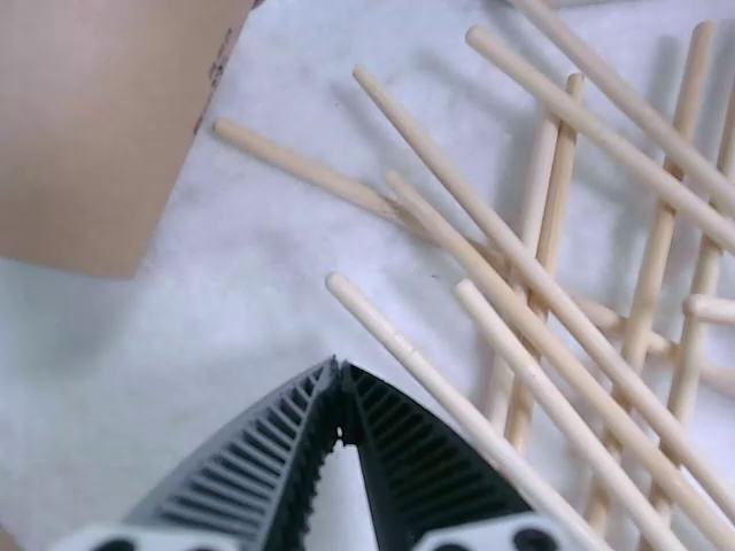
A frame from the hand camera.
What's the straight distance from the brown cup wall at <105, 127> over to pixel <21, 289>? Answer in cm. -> 7 centimetres or so.
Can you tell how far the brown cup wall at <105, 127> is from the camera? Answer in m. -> Around 0.11 metres.
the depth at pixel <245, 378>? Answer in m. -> That's 0.14 metres.
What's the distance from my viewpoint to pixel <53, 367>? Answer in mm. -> 148 millimetres or so.
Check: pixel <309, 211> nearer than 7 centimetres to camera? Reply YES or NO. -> NO
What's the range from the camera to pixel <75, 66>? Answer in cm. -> Depth: 10 centimetres.
